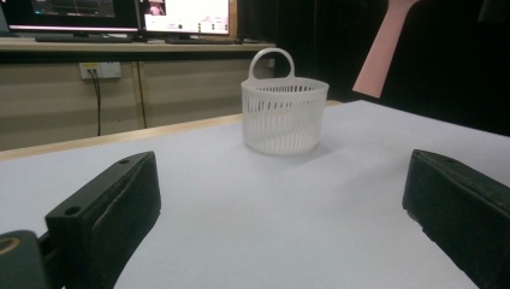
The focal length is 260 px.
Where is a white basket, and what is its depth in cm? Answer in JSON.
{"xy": [284, 101], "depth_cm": 33.8}
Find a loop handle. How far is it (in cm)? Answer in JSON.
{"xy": [268, 51], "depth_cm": 39.5}
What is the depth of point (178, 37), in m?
1.740
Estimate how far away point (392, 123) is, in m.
0.539
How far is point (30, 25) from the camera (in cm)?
133.8
